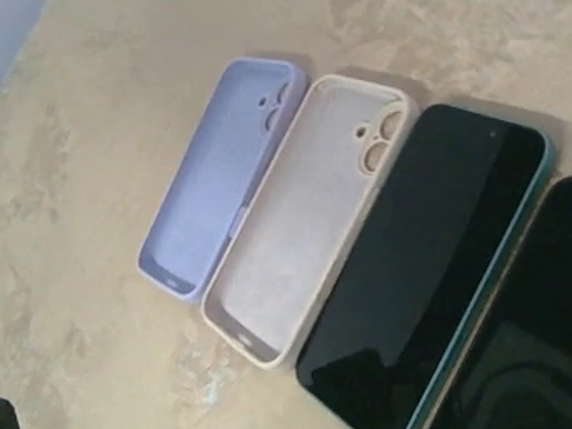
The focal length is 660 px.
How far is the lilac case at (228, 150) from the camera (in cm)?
39.7
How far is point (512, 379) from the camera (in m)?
0.24
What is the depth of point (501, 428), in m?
0.24
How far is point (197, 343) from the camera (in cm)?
36.9
